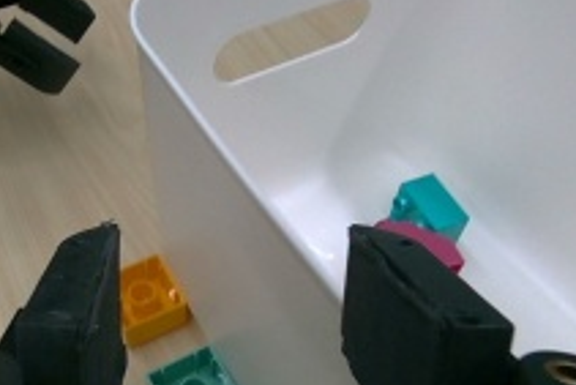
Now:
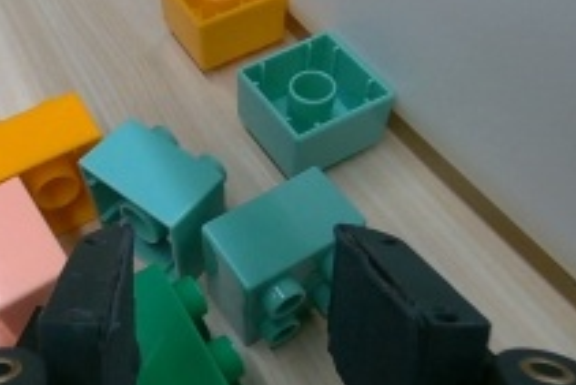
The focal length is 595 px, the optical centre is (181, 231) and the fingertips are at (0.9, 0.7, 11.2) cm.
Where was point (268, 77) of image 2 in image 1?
[166, 380]
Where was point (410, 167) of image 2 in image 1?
out of view
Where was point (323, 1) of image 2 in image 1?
[209, 318]
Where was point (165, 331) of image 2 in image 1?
out of view
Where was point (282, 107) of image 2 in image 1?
out of view
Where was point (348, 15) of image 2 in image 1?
[225, 332]
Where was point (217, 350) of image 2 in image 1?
out of view
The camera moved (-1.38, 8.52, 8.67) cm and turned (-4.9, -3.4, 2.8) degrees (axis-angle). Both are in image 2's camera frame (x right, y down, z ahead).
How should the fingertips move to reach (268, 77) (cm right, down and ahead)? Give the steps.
Same point in image 1: (166, 380)
Lens distortion: small
Corrected for the turn = (166, 380) rotated by (4.9, 3.4, -2.8) degrees = (207, 327)
Shift in y = 327 - 77 = 250 px
Pixels from centre = 327 - 231 = 96 px
Depth = (focal length · move down - pixels from centre · move ahead) / shift = (595 · 8.52 - 96 · 8.67) / 250 = (5069.4 - 832.32) / 250 = 4237.08 / 250 = 16.9 cm
Right of the camera = (x - centre x) · depth / focal length = (268 - 181) · 16.9 / 595 = 2.5 cm
Down from the camera = (y - centre y) · depth / focal length = (77 - 231) · 16.9 / 595 = -4.4 cm
Offset = (right, down, depth) - fingertips = (2.5, -4.4, 16.9) - (0.9, 0.7, 11.2) = (1.6, -5.1, 5.7) cm
Between the fingers? no
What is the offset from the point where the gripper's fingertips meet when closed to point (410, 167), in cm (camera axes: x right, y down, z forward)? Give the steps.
Same point in image 1: out of view, so can't triangulate
Estimated depth ≈ 17.3 cm
Right of the camera = (x - centre x) · depth / focal length = (410 - 181) · 17.3 / 595 = 6.7 cm
Down from the camera = (y - centre y) · depth / focal length = (167 - 231) · 17.3 / 595 = -1.9 cm
Offset = (right, down, depth) - fingertips = (6.7, -1.9, 17.3) - (0.9, 0.7, 11.2) = (5.8, -2.6, 6.1) cm
Between the fingers? no
